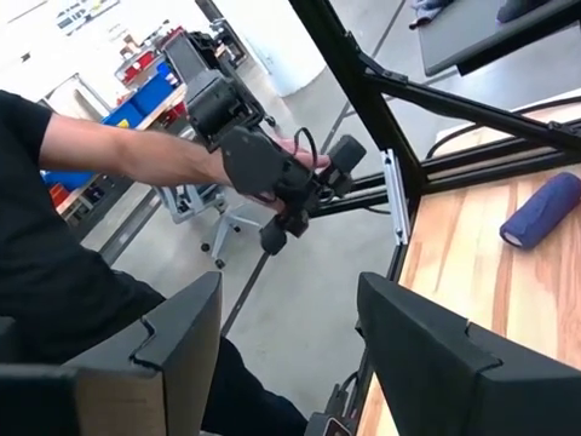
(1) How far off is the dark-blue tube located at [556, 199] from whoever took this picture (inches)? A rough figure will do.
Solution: 18
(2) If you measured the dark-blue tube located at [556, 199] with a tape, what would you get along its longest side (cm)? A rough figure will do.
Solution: 11
